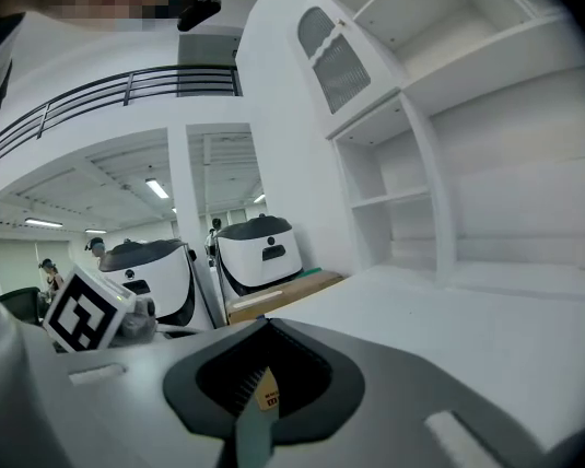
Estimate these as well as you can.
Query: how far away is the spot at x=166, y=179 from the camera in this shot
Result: 272 cm
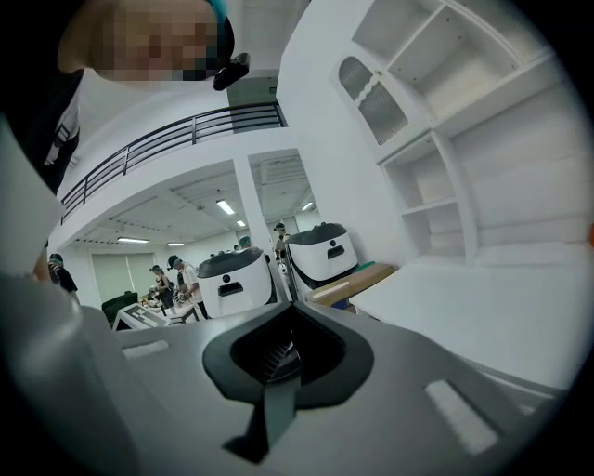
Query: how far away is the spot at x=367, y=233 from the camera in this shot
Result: 109 cm
